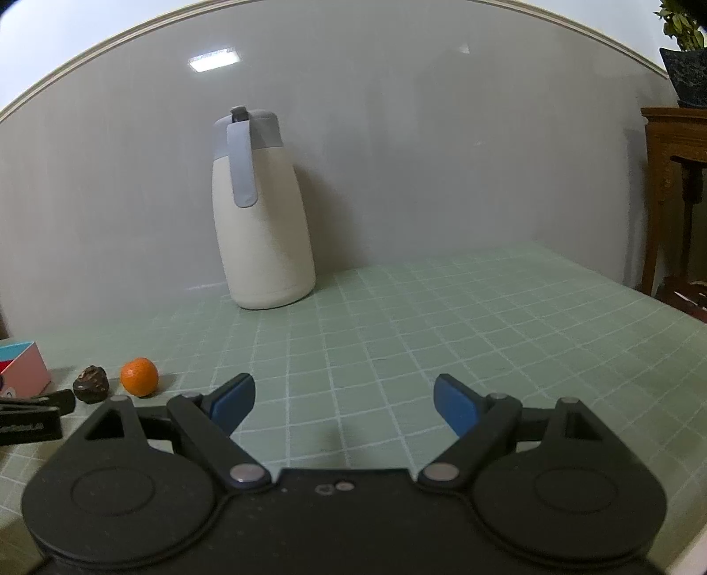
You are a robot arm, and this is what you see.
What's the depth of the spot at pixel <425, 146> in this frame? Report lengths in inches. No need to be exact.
Around 20 inches
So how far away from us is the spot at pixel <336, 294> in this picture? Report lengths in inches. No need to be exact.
Around 18 inches
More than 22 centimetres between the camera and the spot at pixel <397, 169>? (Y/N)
Y
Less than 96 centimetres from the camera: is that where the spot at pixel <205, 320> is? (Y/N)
Y
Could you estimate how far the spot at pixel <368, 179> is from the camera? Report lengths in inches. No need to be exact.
Around 20 inches
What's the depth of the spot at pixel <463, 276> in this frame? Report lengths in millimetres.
Around 446 millimetres
